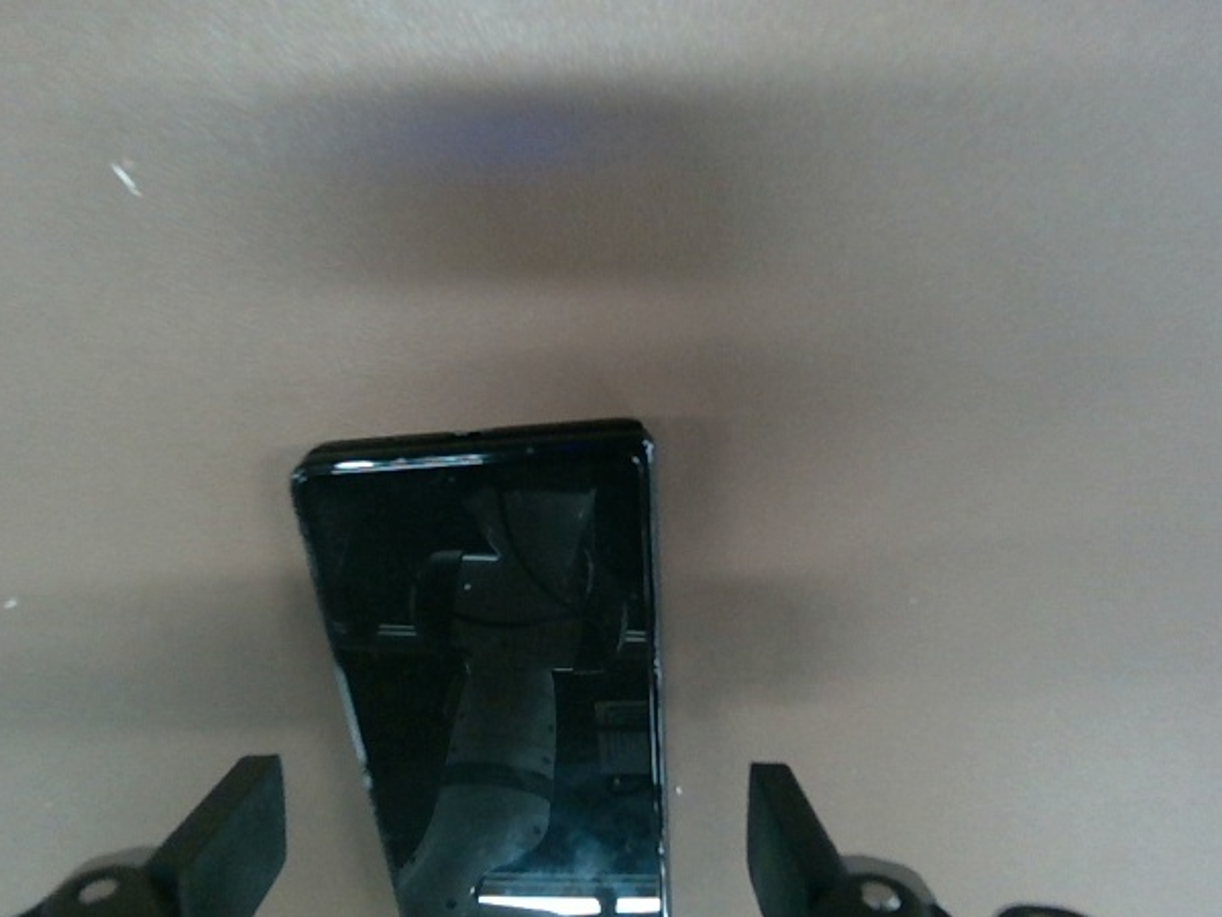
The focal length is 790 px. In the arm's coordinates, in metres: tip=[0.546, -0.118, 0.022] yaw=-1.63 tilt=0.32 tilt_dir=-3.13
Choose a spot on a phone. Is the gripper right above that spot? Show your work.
Phone: pixel (500, 673)
Going straight down, the gripper lands at: (525, 734)
Gap right in the image: about -0.004 m
Gap up in the image: about 0.016 m
Image right, in the arm's axes = (cos(yaw), sin(yaw)) = (cos(-1.63), sin(-1.63)) = (-0.059, -0.998)
Image up, in the arm's axes = (-sin(yaw), cos(yaw)) = (0.998, -0.059)
Move = gap right * image right + gap up * image up = -0.004 * (-0.059, -0.998) + 0.016 * (0.998, -0.059) = (0.016, 0.003) m
Target = tip + move = (0.546, -0.118) + (0.016, 0.003) = (0.562, -0.115) m
Length of the move = sqrt(0.016^2 + 0.003^2) = 0.016 m
Lined up (within 0.02 m)? 0.016 < 0.02, so yes
